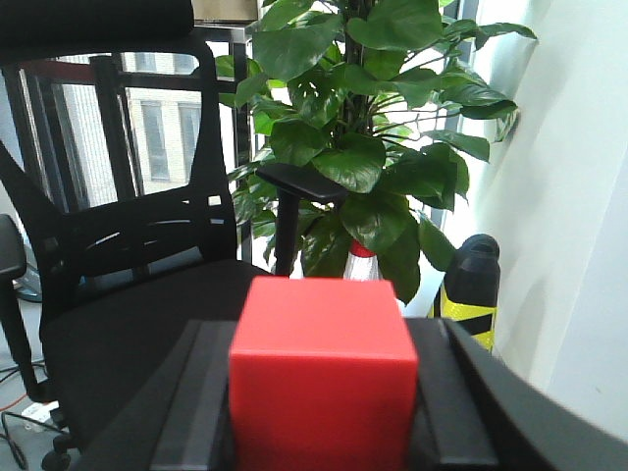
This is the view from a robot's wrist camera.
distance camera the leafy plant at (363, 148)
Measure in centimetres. 96.7 centimetres
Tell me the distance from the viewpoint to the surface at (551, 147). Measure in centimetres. 108.3 centimetres
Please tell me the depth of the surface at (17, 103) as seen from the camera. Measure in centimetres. 95.4 centimetres
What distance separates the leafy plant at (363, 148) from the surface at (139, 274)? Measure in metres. 0.603 metres
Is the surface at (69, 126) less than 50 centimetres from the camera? no
